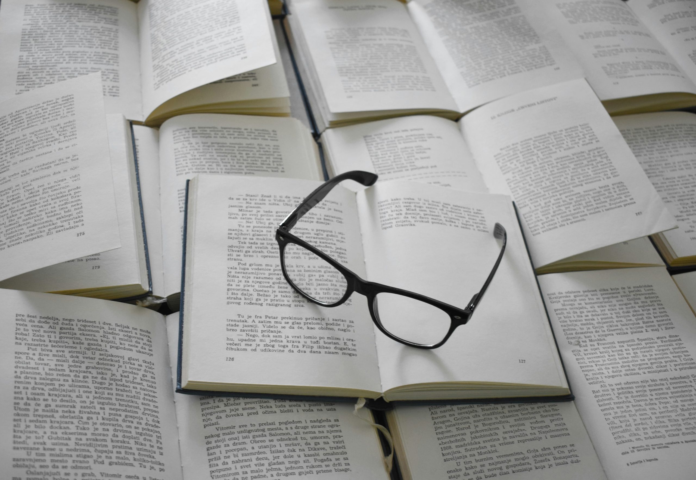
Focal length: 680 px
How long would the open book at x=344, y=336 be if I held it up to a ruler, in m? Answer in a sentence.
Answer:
The length of the open book at x=344, y=336 is about 0.244 m.
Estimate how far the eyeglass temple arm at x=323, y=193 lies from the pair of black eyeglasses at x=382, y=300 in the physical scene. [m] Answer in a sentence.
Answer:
Measured in 3D, the distance from the pair of black eyeglasses at x=382, y=300 to the eyeglass temple arm at x=323, y=193 is 0.090 m.
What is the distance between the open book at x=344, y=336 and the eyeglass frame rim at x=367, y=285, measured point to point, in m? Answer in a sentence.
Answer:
Going straight from the open book at x=344, y=336 to the eyeglass frame rim at x=367, y=285 covers 0.038 m.
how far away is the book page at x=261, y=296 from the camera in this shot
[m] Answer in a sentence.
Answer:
The book page at x=261, y=296 is at a depth of 0.448 m.
